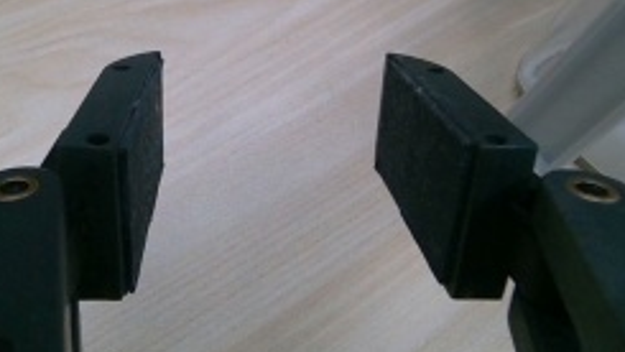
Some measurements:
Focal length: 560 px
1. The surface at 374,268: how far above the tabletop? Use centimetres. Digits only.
0.0
